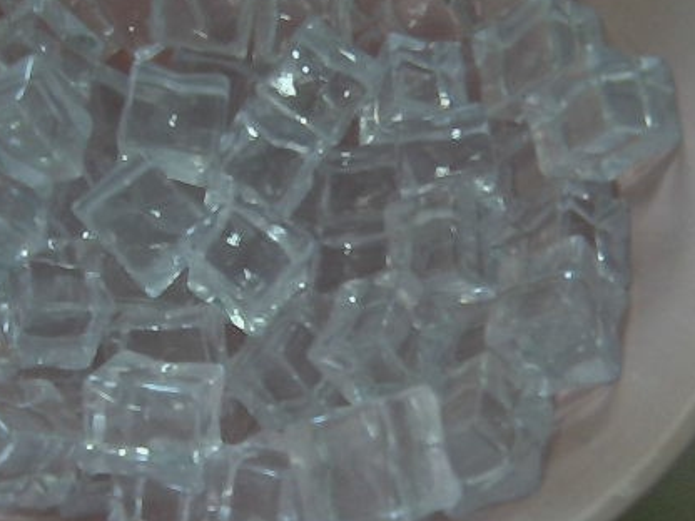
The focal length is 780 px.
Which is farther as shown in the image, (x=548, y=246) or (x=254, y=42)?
(x=254, y=42)

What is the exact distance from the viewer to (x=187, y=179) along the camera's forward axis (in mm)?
177

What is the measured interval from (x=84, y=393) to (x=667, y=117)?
0.134 metres

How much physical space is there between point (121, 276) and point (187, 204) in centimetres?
2.2

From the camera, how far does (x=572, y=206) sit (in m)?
0.177

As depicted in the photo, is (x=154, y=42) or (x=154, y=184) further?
(x=154, y=42)

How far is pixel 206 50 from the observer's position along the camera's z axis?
0.194m

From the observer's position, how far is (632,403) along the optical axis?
141 millimetres

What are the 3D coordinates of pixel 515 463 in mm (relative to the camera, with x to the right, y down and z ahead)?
(32, 38, 146)

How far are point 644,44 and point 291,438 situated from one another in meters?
0.116

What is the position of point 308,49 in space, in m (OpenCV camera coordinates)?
(-0.009, -0.049, 0.186)

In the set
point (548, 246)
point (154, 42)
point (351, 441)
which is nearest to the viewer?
point (351, 441)

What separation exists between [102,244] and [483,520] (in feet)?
0.326

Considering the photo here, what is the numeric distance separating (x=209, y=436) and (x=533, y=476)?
2.46 inches

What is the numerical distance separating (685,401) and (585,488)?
0.020 meters

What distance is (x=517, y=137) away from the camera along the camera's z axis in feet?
0.604

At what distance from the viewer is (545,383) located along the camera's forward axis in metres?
0.158

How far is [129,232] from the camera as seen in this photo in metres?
0.172

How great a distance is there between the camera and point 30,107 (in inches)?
6.55

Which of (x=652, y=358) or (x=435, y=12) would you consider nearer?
(x=652, y=358)

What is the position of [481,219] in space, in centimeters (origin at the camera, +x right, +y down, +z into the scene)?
(3.0, -0.9, 17.8)

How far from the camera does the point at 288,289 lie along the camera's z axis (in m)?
0.170

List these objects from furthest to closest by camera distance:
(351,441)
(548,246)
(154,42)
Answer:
1. (154,42)
2. (548,246)
3. (351,441)
